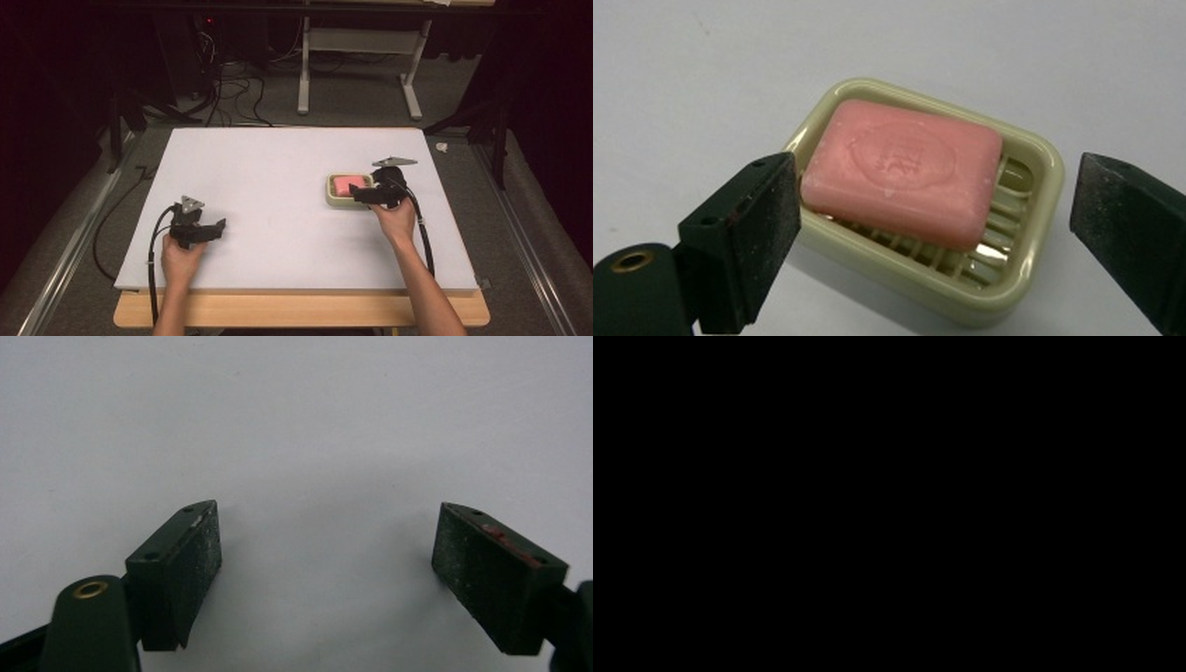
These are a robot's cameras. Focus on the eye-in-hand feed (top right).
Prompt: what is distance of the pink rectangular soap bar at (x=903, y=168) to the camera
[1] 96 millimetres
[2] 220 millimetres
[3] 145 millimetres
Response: [3]

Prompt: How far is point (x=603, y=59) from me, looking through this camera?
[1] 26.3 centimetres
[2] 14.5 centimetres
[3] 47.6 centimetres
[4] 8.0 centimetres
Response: [1]

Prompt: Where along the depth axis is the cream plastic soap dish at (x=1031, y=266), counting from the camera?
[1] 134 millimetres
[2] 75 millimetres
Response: [1]

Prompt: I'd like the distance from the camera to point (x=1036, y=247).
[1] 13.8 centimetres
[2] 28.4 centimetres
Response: [1]

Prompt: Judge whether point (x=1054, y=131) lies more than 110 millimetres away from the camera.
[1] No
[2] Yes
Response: [2]

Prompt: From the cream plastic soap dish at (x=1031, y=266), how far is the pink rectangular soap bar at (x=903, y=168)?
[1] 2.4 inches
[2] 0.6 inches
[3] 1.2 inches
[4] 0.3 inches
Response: [1]

